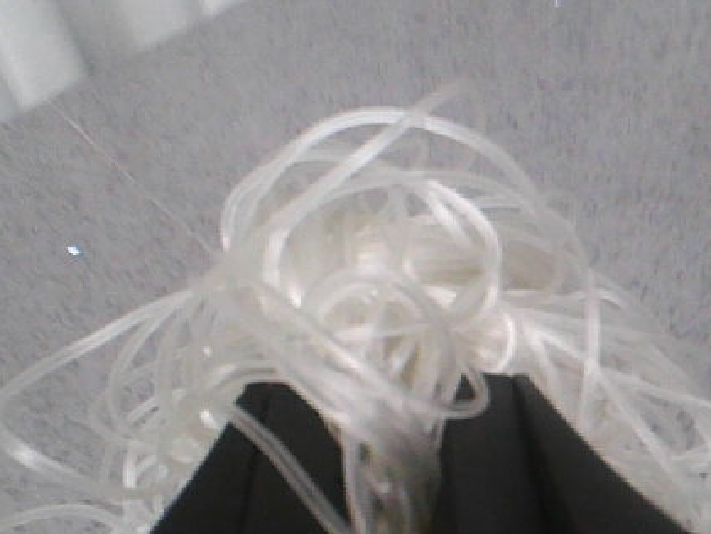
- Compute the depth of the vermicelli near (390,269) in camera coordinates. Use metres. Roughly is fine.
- 0.13 m
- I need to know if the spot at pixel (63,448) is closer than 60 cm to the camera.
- Yes
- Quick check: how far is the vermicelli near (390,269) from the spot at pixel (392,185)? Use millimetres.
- 14 mm
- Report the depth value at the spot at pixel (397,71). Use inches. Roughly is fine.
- 19 in
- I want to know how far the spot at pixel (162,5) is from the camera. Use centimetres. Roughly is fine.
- 53 cm
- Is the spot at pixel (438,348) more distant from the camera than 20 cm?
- No
